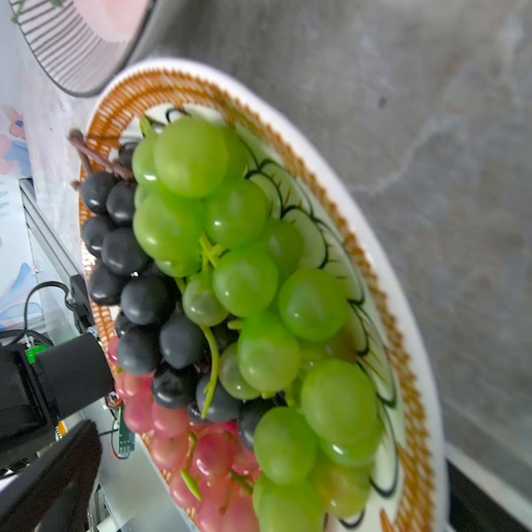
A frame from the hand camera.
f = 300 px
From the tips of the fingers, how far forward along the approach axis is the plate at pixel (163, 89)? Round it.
~0.05 m.
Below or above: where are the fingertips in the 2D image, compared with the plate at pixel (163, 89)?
Below.
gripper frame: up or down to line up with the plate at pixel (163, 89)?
Up.
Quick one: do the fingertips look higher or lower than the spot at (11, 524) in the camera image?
Higher.
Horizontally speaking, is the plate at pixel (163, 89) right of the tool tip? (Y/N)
N.
